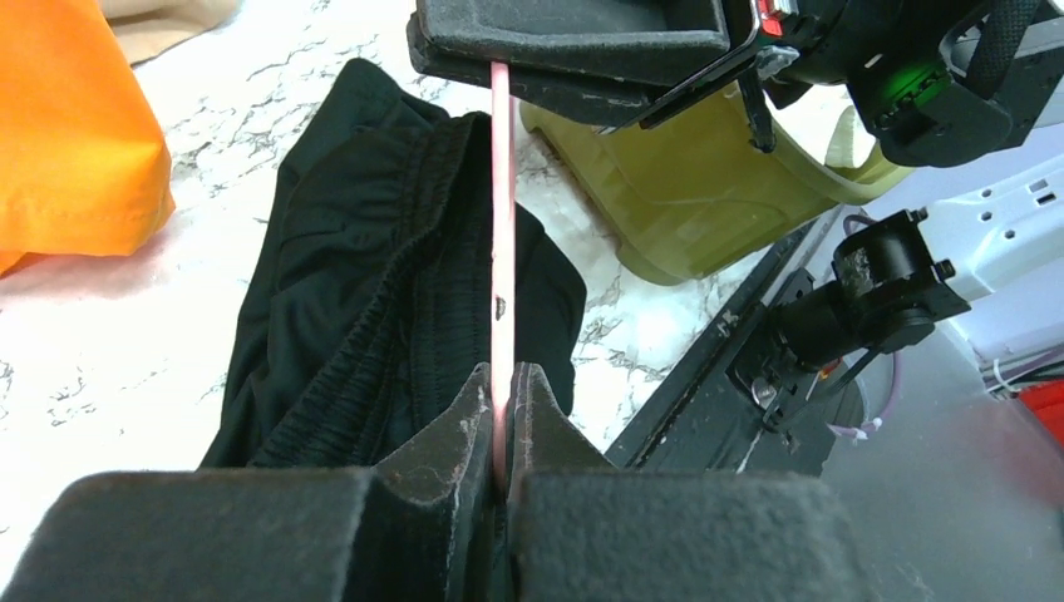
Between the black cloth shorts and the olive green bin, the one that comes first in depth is the black cloth shorts.
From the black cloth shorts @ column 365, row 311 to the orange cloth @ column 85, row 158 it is 12 cm.
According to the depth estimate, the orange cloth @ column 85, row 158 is 20 cm from the camera.
